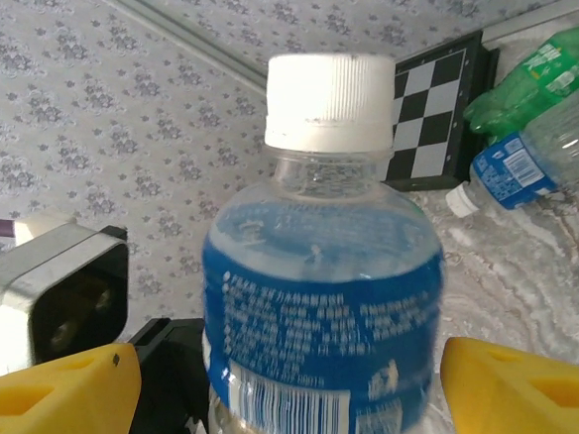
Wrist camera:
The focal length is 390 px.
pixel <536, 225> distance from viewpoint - 366 mm
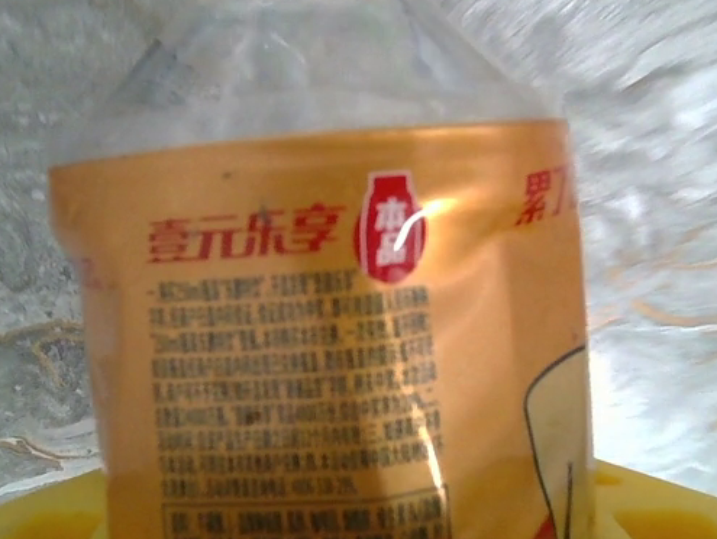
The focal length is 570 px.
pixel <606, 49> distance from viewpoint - 151 mm
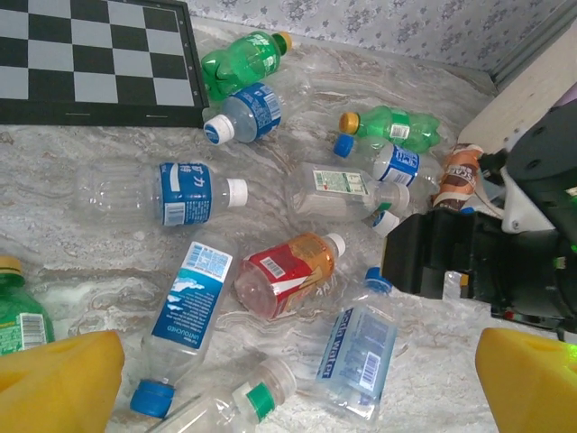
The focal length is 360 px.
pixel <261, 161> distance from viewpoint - 462 mm
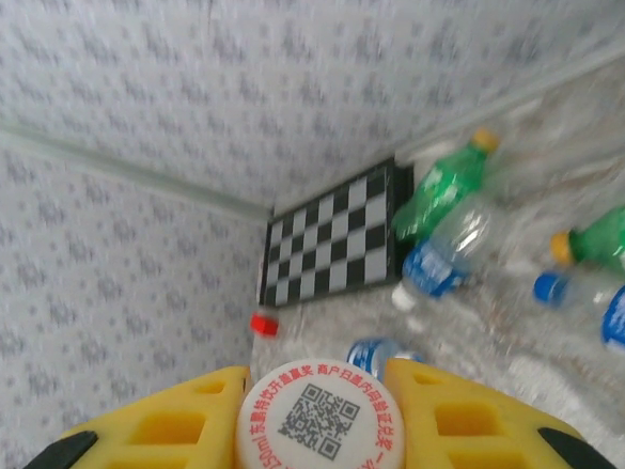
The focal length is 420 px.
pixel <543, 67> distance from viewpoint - 484 mm
